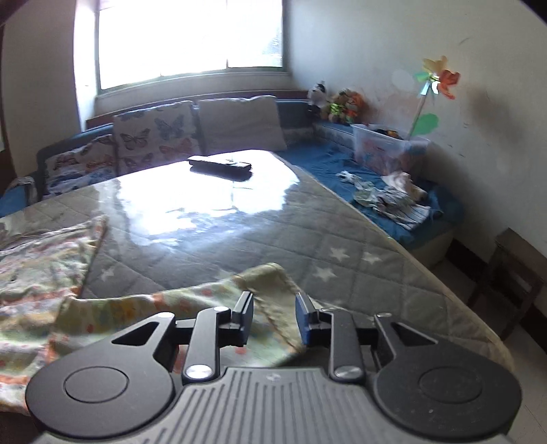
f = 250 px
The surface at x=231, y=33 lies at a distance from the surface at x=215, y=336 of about 10.0 feet.
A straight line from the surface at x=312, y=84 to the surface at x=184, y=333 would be 8.5 feet long.
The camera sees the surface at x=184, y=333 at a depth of 0.3 feet.
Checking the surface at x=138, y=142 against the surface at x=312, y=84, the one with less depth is the surface at x=138, y=142.
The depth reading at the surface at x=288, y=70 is 8.1 feet.
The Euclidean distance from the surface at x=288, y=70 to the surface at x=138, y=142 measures 6.3 feet.
